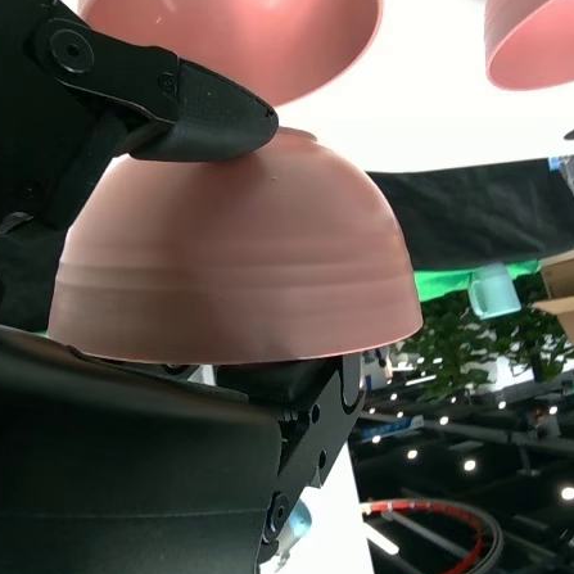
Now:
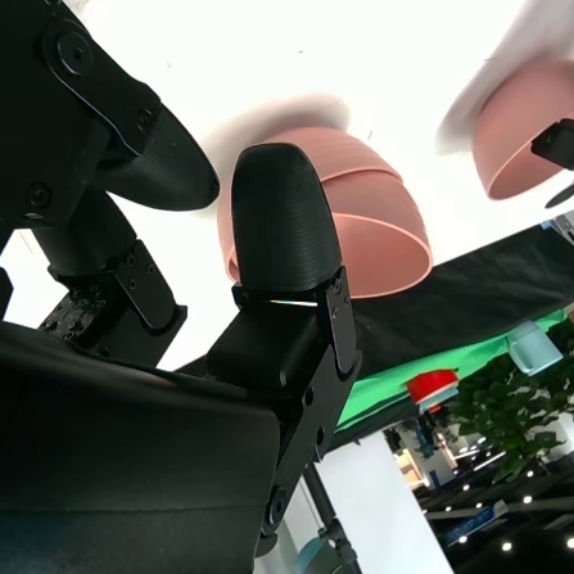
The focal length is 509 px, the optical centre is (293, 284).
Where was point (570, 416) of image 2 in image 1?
[507, 361]
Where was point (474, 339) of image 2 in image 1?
[437, 266]
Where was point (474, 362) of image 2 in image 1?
[429, 291]
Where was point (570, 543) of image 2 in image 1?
[467, 465]
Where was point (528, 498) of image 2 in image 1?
[444, 420]
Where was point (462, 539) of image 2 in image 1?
[376, 440]
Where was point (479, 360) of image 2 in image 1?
[435, 289]
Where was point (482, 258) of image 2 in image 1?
[473, 182]
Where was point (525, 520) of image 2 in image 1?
[436, 437]
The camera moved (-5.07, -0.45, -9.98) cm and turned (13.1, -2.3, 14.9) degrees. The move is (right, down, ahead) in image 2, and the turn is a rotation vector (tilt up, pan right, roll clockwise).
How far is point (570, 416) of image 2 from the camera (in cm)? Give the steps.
Match in image 1: (507, 361)
Lens distortion: small
With the camera's turn undone = (507, 361) rotated by (-13.1, 2.3, -14.9) degrees = (572, 421)
Disparity in y = 421 - 416 = 5 px, too small to triangulate
Depth by eye ≈ 443.8 cm
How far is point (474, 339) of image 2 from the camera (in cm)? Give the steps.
Match in image 1: (437, 266)
Lens distortion: small
With the camera's turn undone = (437, 266) rotated by (-13.1, 2.3, -14.9) degrees = (466, 342)
Disparity in x = 466 - 474 = -8 px, too small to triangulate
Depth by eye ≈ 93.5 cm
